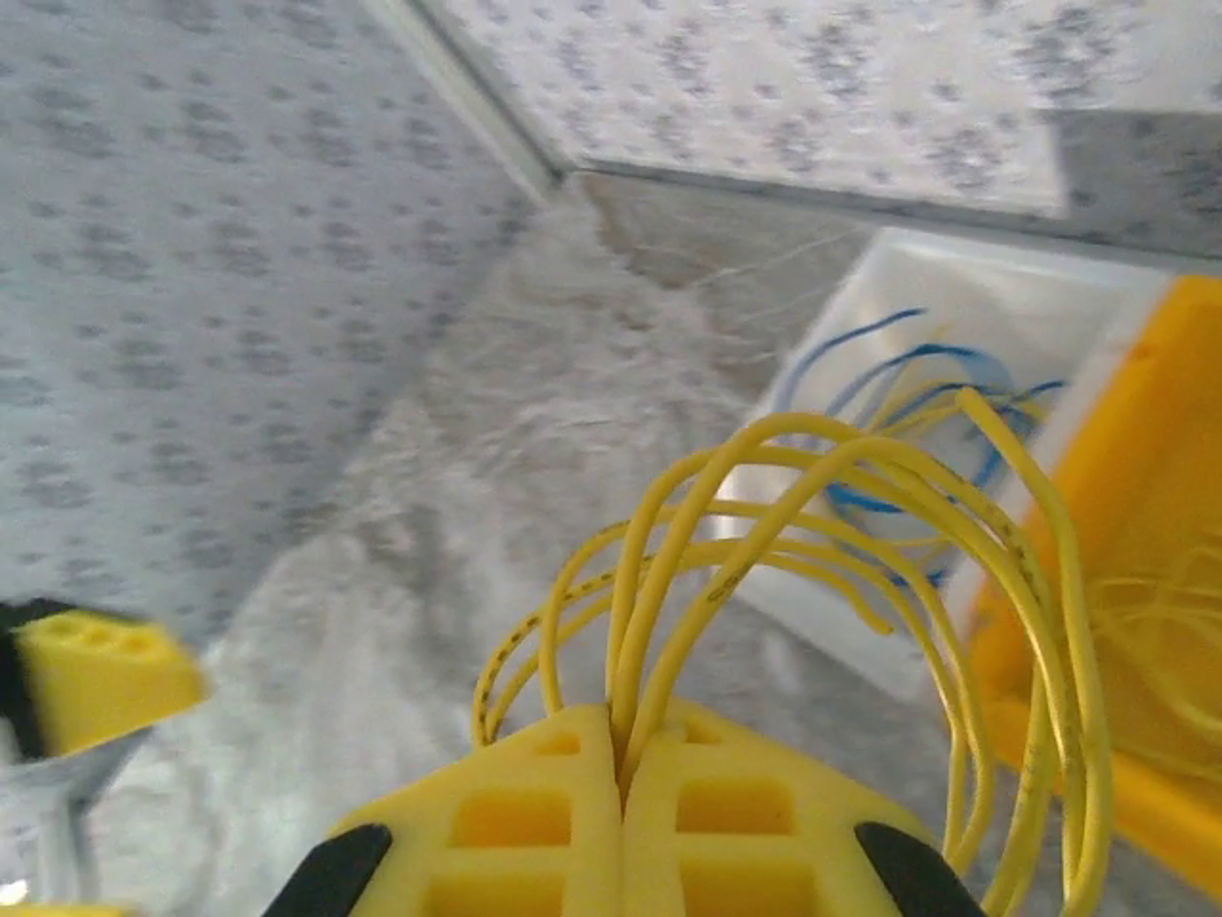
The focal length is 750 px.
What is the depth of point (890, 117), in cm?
40.5
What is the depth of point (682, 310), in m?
0.515
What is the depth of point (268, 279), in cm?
61.9
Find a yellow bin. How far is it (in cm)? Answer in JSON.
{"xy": [1138, 472], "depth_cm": 28.6}
